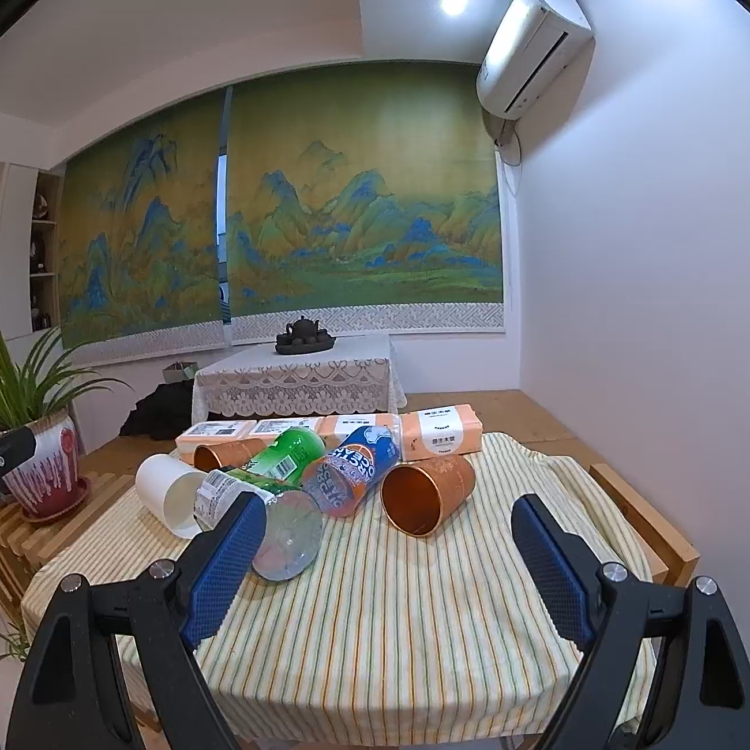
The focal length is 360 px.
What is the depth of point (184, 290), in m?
1.70
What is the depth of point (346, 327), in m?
1.81
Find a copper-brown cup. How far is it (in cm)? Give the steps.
Pixel: (422, 493)
Opposite edges: (391, 521), (458, 455)
Size in pixels = sqrt((458 - 391)^2 + (521 - 455)^2) = 94 px
True size ≈ 9.7 cm
Depth = focal length * true size / size in pixels = 360 * 9.7 / 94 = 37.1 cm
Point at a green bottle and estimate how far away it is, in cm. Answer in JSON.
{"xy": [284, 459], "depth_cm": 38.5}
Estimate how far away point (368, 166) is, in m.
1.55
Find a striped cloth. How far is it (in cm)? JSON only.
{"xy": [402, 639], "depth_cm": 21.0}
